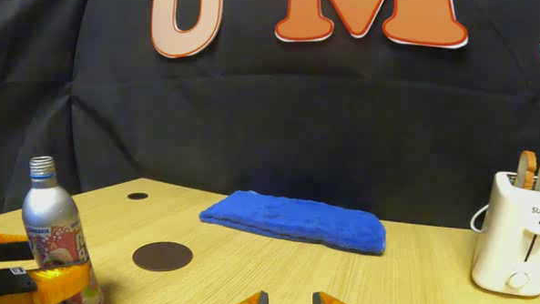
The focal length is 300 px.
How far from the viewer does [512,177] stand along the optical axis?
0.366 m

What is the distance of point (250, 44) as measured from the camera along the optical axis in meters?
0.614

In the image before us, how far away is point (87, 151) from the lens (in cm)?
89.4

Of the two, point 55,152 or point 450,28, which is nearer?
point 450,28

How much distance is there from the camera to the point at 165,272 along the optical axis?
37.7cm

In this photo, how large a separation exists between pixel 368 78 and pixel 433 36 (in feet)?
0.521

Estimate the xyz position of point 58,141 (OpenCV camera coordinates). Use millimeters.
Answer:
(-740, -55, 822)

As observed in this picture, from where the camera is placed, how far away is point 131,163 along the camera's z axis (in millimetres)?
893

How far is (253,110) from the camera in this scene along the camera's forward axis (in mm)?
651

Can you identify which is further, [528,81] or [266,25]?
[266,25]

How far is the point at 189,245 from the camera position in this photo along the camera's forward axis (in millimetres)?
471

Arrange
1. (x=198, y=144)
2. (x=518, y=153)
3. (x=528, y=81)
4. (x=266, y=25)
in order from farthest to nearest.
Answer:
(x=198, y=144) > (x=266, y=25) > (x=518, y=153) > (x=528, y=81)

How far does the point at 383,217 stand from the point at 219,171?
0.420 meters

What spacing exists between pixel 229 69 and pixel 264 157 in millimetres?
246

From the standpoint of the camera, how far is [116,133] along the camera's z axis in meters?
0.878

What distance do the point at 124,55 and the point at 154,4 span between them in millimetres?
214

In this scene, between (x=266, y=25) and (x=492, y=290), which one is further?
(x=266, y=25)

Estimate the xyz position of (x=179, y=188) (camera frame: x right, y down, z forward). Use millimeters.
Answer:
(-252, 113, 777)

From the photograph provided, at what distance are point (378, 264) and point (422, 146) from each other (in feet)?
0.862

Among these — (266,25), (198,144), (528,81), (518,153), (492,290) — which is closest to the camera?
(492,290)

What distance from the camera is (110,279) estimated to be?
337mm

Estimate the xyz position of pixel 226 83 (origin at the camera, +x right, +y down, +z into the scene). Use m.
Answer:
(-0.104, -0.184, 0.665)

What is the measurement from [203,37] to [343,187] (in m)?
0.527
